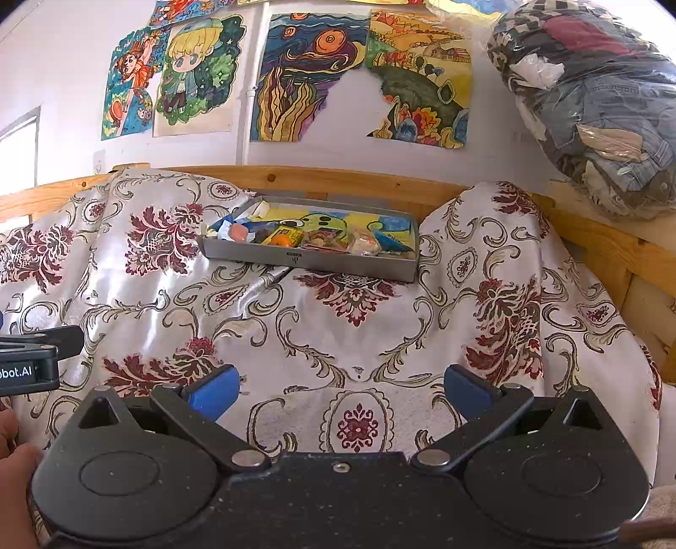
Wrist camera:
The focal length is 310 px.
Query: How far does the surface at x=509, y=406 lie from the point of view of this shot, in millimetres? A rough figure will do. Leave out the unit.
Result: 73
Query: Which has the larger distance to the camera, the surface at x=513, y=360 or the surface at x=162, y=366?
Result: surface at x=162, y=366
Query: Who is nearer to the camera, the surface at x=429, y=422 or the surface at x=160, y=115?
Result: surface at x=429, y=422
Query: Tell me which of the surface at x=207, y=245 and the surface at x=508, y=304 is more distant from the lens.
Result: surface at x=207, y=245
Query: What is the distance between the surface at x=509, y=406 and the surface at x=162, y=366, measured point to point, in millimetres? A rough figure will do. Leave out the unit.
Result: 358
